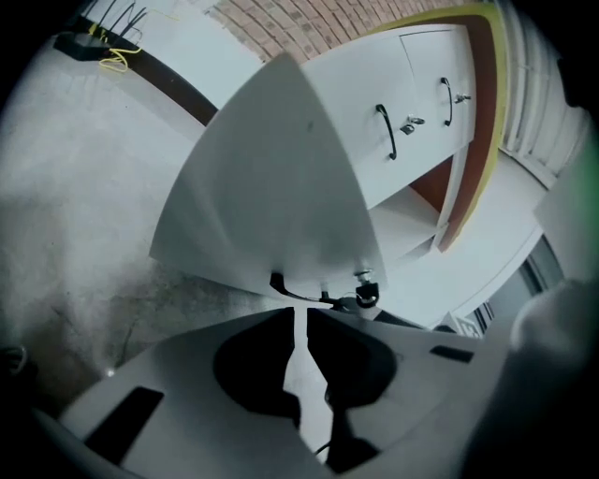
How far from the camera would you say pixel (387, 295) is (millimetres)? 1058
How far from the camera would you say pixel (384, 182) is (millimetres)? 277
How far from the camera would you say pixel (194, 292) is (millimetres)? 150
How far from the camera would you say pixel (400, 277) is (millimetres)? 1052
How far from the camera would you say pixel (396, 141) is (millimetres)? 206
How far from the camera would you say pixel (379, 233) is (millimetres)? 765
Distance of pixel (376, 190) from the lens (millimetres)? 291
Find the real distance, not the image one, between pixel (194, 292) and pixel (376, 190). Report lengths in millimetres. 386
